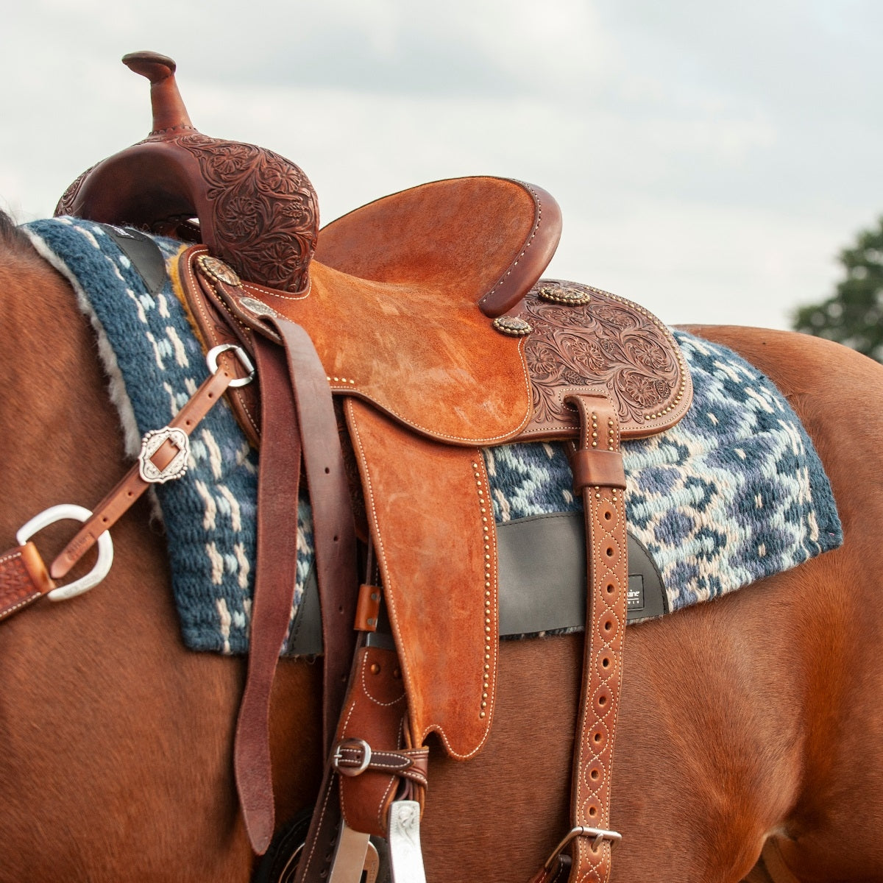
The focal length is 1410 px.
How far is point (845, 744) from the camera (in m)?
1.697
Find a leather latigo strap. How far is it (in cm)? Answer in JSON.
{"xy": [283, 575], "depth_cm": 127.8}
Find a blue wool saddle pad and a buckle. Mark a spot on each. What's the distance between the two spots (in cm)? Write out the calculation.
Blue wool saddle pad: at (674, 477), depth ≈ 156.2 cm
Buckle: at (582, 833), depth ≈ 143.1 cm
Offset across the image ≈ 37.4 cm
Depth offset = 156.2 - 143.1 = 13.1 cm
Total distance = √(offset across the image² + depth offset²) = √(37.4² + 13.1²) = 39.6 cm
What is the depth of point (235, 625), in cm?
125.4
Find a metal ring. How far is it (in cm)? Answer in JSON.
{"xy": [101, 548], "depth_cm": 120.6}
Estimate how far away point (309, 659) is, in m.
1.326
